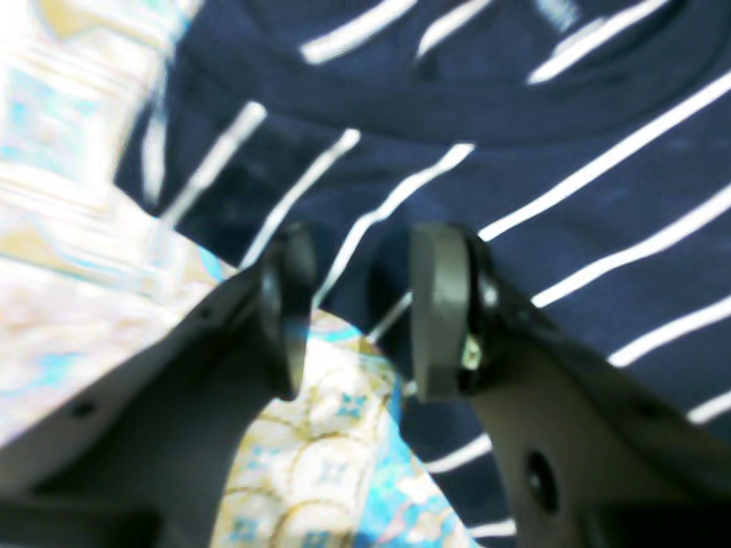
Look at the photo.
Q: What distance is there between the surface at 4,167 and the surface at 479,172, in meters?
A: ~0.172 m
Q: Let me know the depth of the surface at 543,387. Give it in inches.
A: ~2.8 in
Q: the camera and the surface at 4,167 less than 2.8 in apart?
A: No
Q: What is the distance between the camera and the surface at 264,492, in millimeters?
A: ~158 mm
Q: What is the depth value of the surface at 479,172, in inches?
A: ~6.7 in
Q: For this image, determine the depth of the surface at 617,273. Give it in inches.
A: ~7.1 in
